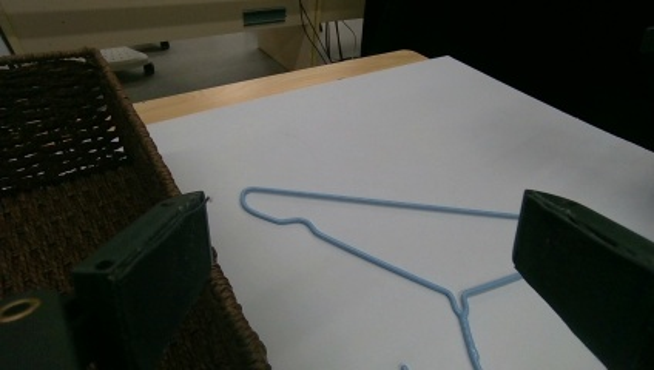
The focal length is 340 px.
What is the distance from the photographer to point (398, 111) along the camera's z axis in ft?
1.620

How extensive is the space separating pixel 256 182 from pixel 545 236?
0.301 m

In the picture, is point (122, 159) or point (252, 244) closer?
point (252, 244)

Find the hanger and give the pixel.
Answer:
(363, 232)

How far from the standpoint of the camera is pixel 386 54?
0.689 meters

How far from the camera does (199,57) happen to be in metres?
1.892

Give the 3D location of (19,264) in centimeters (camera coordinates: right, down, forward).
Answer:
(-23.4, 6.0, 25.3)

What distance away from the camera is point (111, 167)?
335mm

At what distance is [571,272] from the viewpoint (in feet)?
0.240

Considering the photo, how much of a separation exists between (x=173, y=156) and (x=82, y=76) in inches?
4.46

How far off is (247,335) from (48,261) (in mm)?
227

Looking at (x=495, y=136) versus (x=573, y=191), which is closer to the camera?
(x=573, y=191)

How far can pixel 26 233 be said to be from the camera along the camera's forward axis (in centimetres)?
27.2

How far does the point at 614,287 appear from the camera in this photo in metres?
0.064

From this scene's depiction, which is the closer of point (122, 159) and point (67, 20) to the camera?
point (122, 159)

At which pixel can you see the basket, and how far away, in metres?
[68,154], 0.308 metres

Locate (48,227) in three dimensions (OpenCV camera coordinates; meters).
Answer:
(-0.234, 0.035, 0.279)

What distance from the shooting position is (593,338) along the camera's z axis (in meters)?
0.069

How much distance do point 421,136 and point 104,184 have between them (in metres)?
0.372
